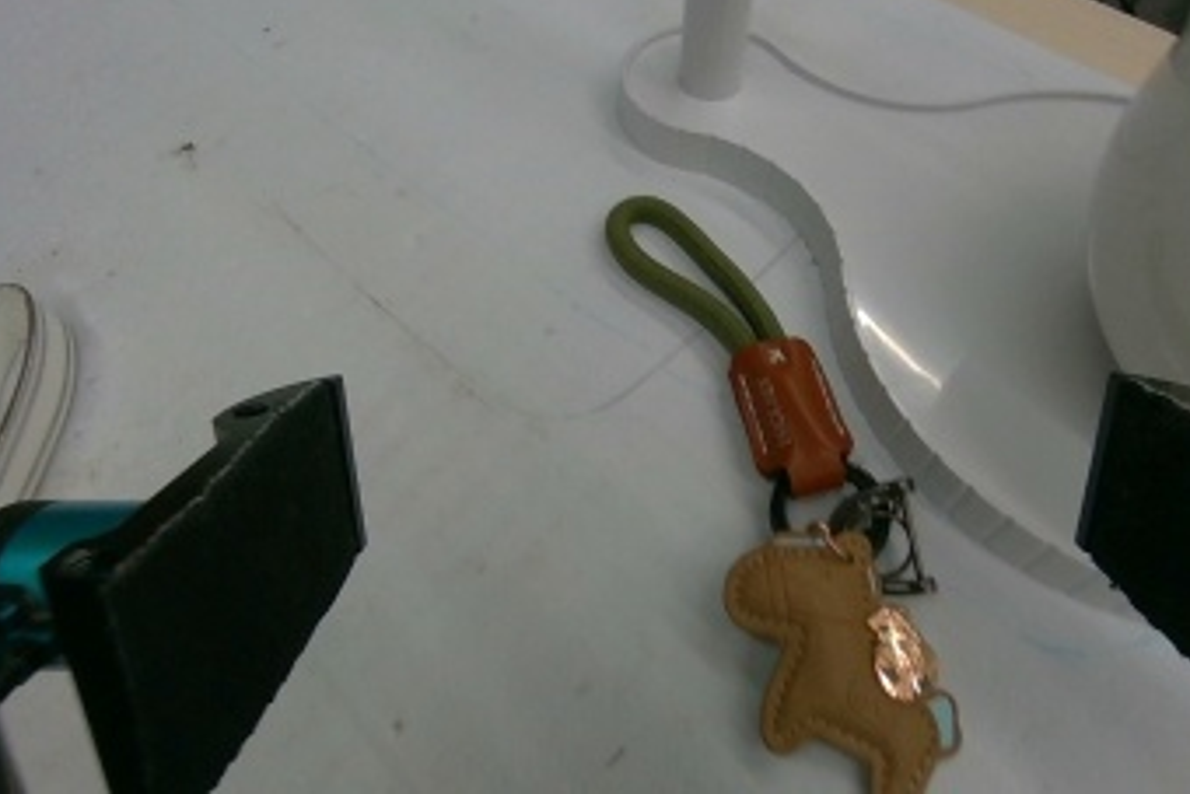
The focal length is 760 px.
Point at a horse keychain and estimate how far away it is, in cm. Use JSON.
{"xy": [855, 697], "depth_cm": 15.1}
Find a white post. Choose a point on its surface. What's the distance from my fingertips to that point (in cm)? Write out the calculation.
Where the fingertips would meet: at (697, 417), depth ≈ 11.2 cm
White post: at (712, 50), depth ≈ 22.7 cm
Ahead = object depth - fingertip depth = 22.7 - 11.2 = 11.5 cm
Right of the fingertips ≈ 1.4 cm
Down from the fingertips ≈ -10.3 cm
Distance = sqrt(ahead^2 + right^2 + down^2) = sqrt(11.5^2 + 1.4^2 + (-10.3)^2) = 15.5 cm
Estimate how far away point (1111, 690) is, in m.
0.160
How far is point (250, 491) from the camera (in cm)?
7.3
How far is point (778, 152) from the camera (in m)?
0.227
